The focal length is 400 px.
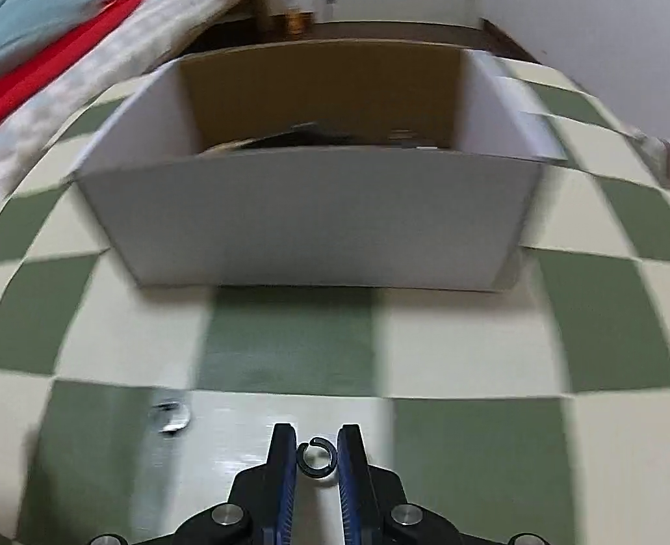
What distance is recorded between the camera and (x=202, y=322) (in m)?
0.164

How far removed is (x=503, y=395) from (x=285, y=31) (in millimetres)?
2227

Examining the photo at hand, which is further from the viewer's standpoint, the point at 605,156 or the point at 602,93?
the point at 602,93

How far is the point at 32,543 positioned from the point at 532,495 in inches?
7.66

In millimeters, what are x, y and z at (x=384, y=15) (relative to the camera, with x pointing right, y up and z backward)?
(287, 1457, -1906)

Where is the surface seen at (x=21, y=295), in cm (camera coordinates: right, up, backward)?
(-18.3, -0.6, -18.3)

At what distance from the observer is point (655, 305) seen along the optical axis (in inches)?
6.31

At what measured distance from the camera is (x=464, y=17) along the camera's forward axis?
186.5 centimetres

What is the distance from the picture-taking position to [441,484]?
0.117m

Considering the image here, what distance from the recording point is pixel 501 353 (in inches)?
5.82

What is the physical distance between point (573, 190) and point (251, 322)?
206 millimetres

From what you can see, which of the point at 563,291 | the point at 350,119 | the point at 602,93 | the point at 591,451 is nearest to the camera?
the point at 591,451

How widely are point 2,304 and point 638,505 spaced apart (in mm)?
336

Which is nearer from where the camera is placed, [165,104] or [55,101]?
[165,104]

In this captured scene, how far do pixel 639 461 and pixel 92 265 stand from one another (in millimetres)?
279

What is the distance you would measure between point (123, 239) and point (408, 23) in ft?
7.569

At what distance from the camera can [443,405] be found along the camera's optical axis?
0.135m

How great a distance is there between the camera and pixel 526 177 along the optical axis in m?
0.122

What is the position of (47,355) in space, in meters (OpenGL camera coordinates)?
(-0.140, -0.035, -0.155)

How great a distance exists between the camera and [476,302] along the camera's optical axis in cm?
16.4

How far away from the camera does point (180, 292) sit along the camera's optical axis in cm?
17.5

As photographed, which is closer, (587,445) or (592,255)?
(587,445)

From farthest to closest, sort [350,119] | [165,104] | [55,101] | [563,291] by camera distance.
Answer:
1. [55,101]
2. [350,119]
3. [165,104]
4. [563,291]
